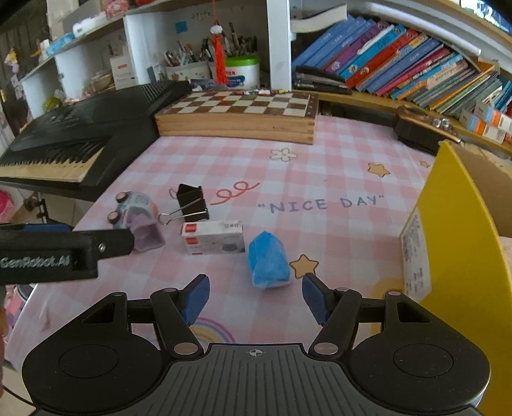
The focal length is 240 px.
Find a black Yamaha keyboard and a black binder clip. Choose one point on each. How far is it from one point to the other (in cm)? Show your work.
Black Yamaha keyboard: at (75, 149), depth ~ 39.5 cm
Black binder clip: at (191, 198), depth ~ 22.8 cm
Offset in the image plane ~ 35.9 cm
Depth offset = 39.5 - 22.8 = 16.7 cm
Straight-line distance = sqrt(offset in the image plane**2 + depth offset**2) = sqrt(35.9**2 + 16.7**2) = 39.6 cm
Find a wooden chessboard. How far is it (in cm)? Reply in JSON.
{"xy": [283, 117], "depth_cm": 33.4}
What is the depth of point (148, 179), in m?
0.313
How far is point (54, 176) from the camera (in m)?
0.338
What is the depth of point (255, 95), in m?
0.403
